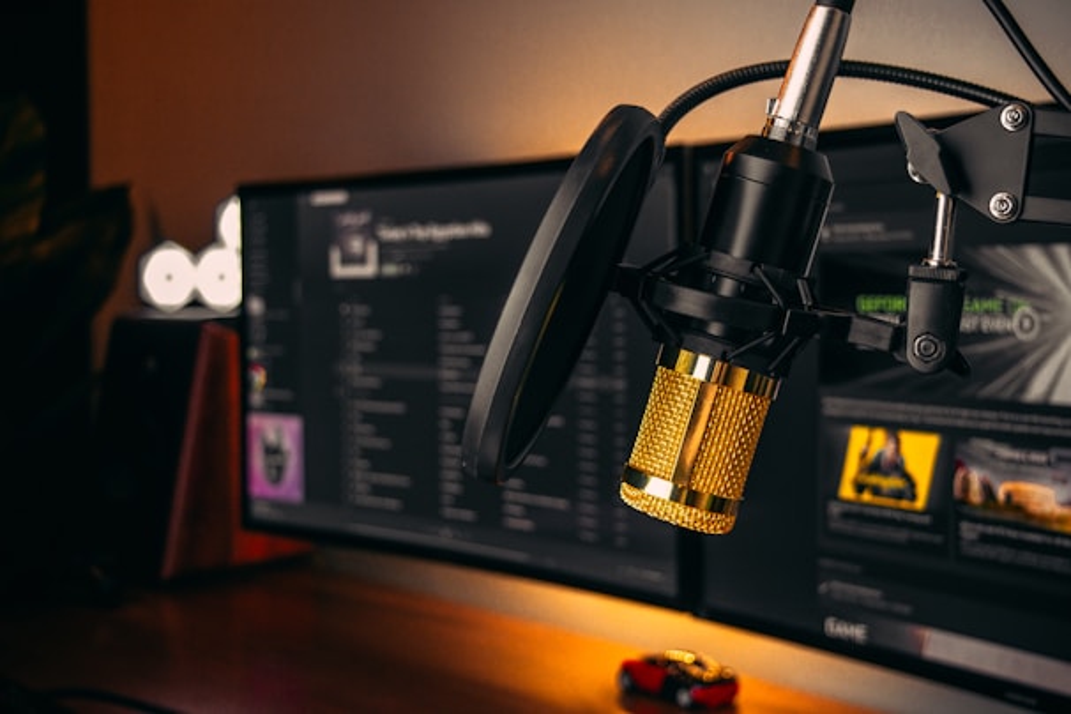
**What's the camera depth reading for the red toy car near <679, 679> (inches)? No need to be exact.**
48 inches

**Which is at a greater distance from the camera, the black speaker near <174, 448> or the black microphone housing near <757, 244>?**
the black speaker

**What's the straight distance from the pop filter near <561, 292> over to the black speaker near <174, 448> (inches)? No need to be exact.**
34 inches

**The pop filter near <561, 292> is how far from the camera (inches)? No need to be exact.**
30 inches

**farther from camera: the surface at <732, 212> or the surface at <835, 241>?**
the surface at <835, 241>

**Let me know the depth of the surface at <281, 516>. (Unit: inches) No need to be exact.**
60 inches

